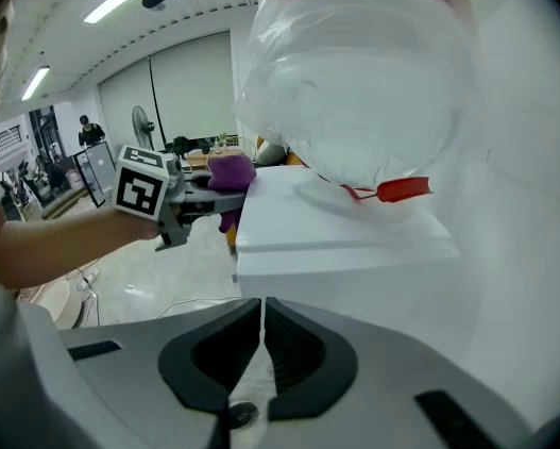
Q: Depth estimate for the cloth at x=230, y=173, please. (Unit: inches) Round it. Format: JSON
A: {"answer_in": 9}
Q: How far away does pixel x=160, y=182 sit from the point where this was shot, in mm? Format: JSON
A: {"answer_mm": 154}
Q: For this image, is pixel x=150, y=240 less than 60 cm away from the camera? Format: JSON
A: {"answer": false}
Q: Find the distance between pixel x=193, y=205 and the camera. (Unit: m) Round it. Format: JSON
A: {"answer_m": 0.21}
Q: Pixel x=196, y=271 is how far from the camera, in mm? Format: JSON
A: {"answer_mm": 1096}
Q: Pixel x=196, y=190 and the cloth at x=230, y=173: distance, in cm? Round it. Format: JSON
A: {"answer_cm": 6}
